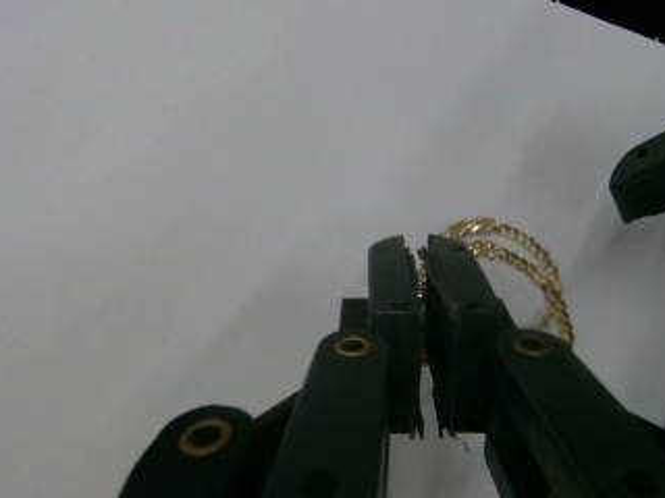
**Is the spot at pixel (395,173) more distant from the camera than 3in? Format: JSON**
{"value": true}

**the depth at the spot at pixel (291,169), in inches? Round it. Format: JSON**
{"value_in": 6}

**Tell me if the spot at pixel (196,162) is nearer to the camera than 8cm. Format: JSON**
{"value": false}

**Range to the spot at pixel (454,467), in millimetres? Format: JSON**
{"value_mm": 112}

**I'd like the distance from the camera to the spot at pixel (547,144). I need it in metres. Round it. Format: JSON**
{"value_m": 0.17}

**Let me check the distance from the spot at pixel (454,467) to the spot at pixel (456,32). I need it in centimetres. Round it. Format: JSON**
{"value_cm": 18}

